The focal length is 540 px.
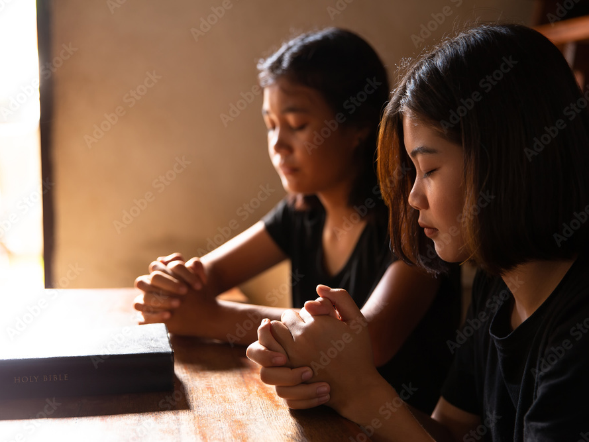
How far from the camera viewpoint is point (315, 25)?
2150 mm

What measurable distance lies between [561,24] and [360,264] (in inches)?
52.5

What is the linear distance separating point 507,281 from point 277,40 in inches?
63.0

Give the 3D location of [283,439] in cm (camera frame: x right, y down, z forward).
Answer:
(-1, 26, 64)

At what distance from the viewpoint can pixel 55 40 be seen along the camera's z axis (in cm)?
195

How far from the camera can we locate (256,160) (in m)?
2.19

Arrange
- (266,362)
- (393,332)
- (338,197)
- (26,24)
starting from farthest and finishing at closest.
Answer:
(26,24)
(338,197)
(393,332)
(266,362)

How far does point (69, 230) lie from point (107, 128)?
1.37 feet

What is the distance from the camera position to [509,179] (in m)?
0.66

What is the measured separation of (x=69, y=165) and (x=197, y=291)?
3.83 ft

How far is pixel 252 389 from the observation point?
0.80m

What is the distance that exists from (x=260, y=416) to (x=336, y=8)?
6.09 ft

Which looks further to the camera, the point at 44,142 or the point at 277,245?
the point at 44,142

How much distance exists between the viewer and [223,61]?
209cm

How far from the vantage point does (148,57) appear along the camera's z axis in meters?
2.03

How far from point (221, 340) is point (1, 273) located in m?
2.00

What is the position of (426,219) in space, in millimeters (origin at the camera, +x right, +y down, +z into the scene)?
(193, -2, 793)

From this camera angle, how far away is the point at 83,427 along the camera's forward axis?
657 millimetres

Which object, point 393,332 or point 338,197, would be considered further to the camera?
point 338,197

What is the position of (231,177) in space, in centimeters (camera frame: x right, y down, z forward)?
(-25, -18, 217)

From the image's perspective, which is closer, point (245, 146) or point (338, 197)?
point (338, 197)

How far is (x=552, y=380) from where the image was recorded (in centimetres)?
60

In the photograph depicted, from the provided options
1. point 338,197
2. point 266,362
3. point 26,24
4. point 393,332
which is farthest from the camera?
point 26,24
